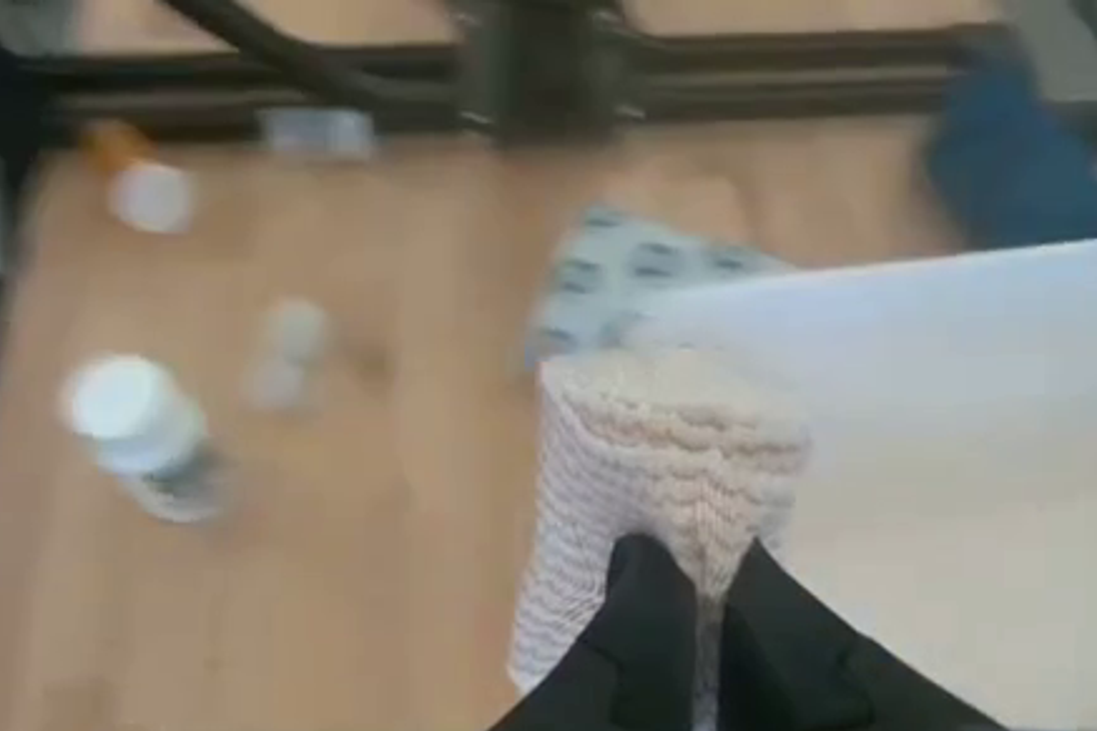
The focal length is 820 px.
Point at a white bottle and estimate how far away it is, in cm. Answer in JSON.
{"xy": [134, 415], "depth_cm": 35.6}
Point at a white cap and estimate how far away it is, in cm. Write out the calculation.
Pixel: (151, 189)
Opposite edges: (144, 231), (160, 165)
Span in the image = sqrt((160 - 144)^2 + (231 - 165)^2) = 68 px
Actual span: about 4.2 cm
Depth = focal length * actual span / span in the image = 820 * 4.2 / 68 = 50.6 cm
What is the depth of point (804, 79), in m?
0.62
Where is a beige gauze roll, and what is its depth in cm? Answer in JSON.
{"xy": [671, 438], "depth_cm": 11.0}
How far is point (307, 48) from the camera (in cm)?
52.8
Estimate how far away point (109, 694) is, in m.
0.38
